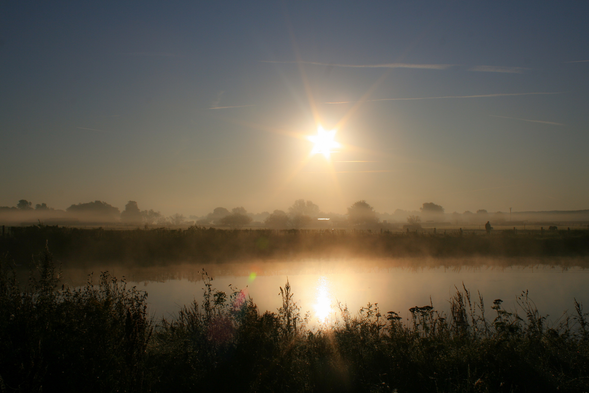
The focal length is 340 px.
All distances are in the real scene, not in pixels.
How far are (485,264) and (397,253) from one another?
6.99m

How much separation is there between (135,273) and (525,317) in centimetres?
1616

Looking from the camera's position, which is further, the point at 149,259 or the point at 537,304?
the point at 149,259

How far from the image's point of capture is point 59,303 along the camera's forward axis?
5672 millimetres

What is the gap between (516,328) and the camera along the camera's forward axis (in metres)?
5.45

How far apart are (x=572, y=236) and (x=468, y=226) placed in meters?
47.1

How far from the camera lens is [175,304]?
990 centimetres

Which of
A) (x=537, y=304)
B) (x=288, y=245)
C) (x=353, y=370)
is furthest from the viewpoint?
(x=288, y=245)

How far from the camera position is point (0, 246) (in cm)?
2166

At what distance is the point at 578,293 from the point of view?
11648mm

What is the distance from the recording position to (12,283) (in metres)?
5.53

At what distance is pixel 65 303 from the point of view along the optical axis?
527cm

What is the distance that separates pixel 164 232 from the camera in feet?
88.9

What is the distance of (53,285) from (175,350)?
353 cm

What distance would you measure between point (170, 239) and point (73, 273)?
8.74 m

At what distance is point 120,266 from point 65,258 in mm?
4888

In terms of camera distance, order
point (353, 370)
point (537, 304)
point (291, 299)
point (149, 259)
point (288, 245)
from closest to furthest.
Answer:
point (353, 370) < point (291, 299) < point (537, 304) < point (149, 259) < point (288, 245)

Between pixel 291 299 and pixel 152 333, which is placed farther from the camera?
pixel 291 299

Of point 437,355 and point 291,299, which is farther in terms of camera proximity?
point 291,299

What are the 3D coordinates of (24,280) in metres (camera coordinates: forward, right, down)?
(14.34, -11.42, 3.54)

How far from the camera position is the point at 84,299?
6.53 m

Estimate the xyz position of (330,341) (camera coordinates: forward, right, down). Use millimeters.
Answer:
(5953, 628, 2546)

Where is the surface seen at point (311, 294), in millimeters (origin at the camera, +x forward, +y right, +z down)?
(11398, 580, 3288)
